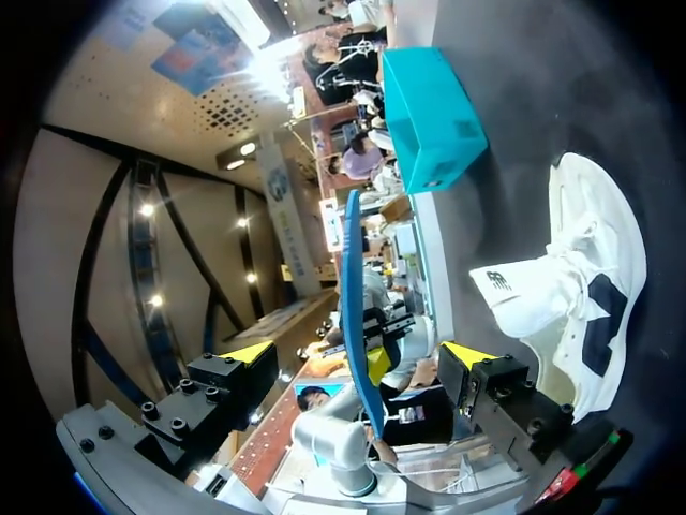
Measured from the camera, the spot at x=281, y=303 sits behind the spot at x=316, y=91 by 3.3 metres.
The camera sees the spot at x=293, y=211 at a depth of 6.8 metres.
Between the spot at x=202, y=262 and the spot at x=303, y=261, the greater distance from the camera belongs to the spot at x=303, y=261.
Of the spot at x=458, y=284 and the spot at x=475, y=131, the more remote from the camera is the spot at x=458, y=284.
